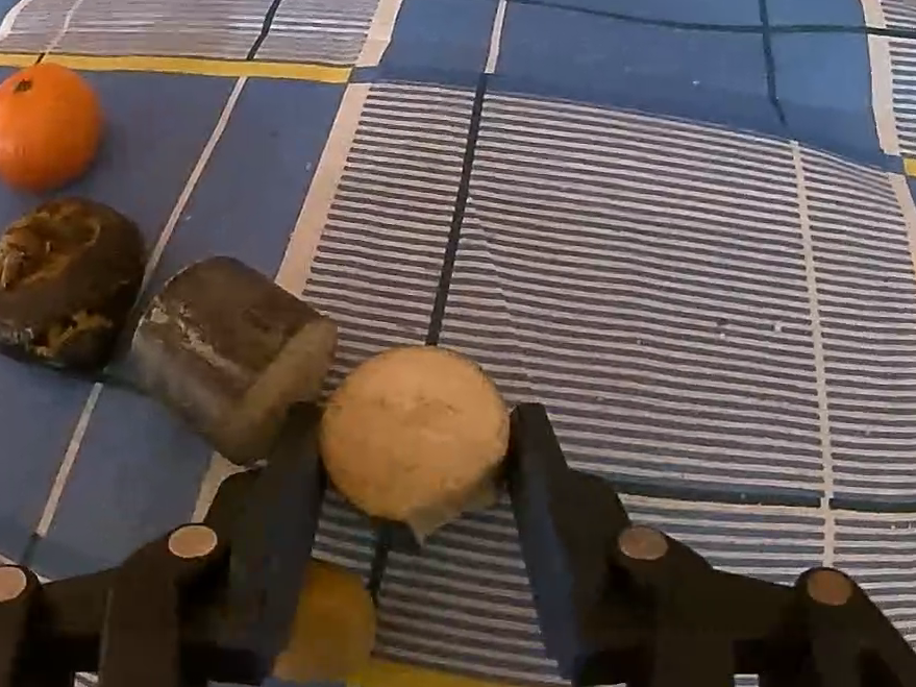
If the pale cut round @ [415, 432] were exchanged with the dark wrinkled fruit @ [62, 276], would the pale cut round have to travel leftward in the camera's view?
Yes

Numbering them 1 and 2 from the left in this photo, which gets number 1, the dark wrinkled fruit @ [62, 276] or the pale cut round?
The dark wrinkled fruit

